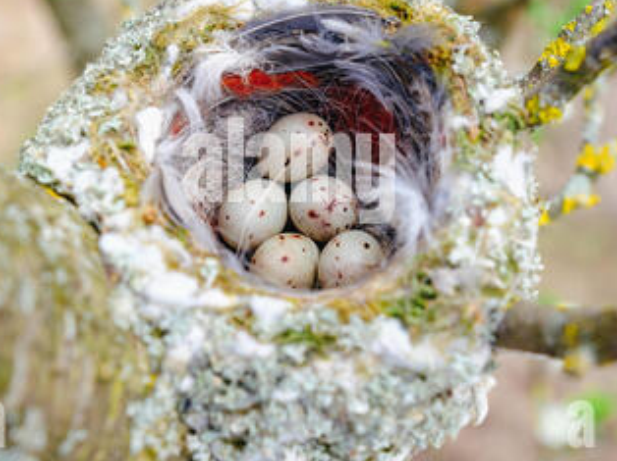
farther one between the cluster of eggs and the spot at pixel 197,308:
cluster of eggs
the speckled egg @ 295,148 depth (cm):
19.7
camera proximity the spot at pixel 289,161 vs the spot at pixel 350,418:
spot at pixel 350,418
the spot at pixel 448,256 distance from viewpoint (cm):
14.8
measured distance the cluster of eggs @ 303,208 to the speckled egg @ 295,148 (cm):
1.4
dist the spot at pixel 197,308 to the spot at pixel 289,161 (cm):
6.4
